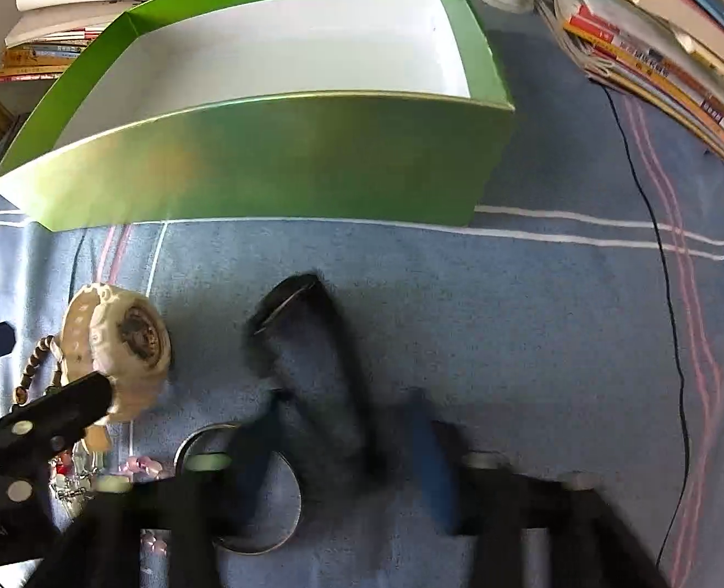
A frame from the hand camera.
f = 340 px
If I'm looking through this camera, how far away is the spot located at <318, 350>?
137 mm.
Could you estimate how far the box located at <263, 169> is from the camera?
122 mm.
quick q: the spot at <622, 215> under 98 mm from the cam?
No.
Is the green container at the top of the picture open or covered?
Open
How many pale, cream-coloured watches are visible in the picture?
One
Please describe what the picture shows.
A black gripper is positioned over a blue cloth with a blurred black looped object between its fingers, while a pale watch, bracelets and a thin ring lie to the left, a green box with a white interior stands behind, and stacks of books or papers appear in the upper corners.
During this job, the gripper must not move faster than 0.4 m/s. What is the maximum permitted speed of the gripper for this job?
0.4 m/s
